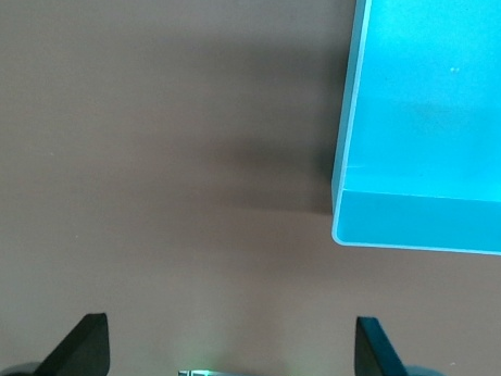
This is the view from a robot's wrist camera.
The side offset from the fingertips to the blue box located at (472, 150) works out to 24.9 cm to the right.
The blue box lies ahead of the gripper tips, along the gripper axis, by 31.4 cm.
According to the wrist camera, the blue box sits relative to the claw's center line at 5.1 cm up.
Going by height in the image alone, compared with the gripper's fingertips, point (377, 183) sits higher.
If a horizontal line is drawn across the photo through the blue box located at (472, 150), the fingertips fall below it.
